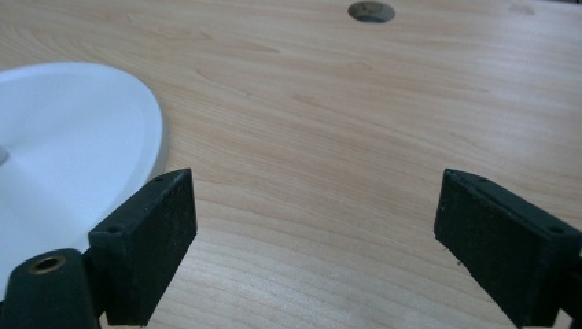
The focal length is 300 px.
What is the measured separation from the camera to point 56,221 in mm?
160

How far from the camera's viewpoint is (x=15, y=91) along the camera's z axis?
22.7 cm

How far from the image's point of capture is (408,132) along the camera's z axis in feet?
0.680

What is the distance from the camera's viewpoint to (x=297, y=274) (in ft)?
0.491

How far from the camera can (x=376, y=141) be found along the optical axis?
20.2cm

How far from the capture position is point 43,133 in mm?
200

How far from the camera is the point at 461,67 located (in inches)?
9.89

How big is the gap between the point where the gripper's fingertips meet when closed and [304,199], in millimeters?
65

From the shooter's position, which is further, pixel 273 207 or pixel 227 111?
pixel 227 111

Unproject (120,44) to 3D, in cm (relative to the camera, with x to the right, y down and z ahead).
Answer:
(-16.2, -11.5, 28.2)

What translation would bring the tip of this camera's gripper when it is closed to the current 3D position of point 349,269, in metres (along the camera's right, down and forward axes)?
(0.021, 0.045, 0.038)

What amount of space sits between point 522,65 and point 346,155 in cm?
18.9

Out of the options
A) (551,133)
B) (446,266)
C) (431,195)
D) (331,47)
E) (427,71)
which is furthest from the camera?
(331,47)

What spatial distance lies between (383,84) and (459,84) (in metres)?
0.061

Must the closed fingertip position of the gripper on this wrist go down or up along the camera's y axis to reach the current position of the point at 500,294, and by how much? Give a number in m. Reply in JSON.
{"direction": "down", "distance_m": 0.024}

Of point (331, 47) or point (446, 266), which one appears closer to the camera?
point (446, 266)

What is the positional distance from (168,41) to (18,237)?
20.3 centimetres

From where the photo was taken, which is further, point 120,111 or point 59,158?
point 120,111

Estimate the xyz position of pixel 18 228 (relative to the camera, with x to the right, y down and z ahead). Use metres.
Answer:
(-0.145, 0.034, 0.159)

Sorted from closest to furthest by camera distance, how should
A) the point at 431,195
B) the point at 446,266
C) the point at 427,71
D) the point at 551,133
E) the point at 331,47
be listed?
1. the point at 446,266
2. the point at 431,195
3. the point at 551,133
4. the point at 427,71
5. the point at 331,47

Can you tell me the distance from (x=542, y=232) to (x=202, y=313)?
0.134 m

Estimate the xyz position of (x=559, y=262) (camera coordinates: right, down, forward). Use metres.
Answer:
(0.056, 0.020, 0.062)

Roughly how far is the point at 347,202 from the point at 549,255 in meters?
0.114

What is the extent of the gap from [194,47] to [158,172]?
0.481ft

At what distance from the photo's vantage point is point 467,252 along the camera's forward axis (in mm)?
84

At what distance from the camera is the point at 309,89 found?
23.7 centimetres

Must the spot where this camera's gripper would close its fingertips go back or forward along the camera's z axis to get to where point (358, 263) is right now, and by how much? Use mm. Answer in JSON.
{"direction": "forward", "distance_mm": 40}
